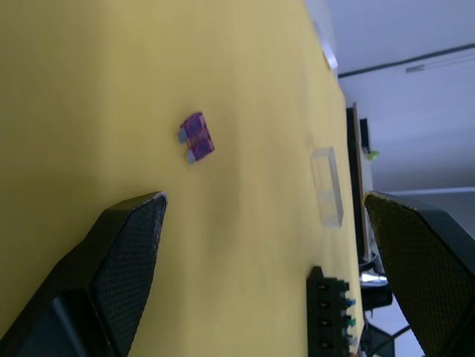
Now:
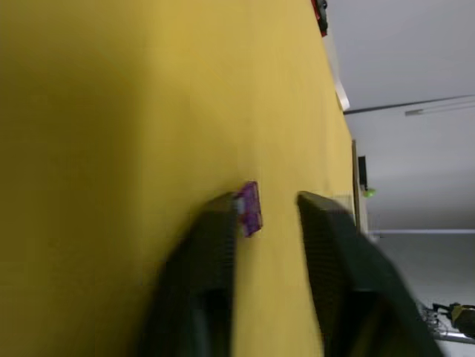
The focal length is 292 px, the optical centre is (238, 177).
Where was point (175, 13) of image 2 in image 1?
out of view
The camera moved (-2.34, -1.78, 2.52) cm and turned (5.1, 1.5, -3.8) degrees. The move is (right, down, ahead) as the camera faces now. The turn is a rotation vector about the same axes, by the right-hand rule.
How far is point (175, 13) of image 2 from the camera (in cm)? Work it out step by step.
Same point in image 1: out of view, so can't triangulate
Depth ≈ 8.9 cm
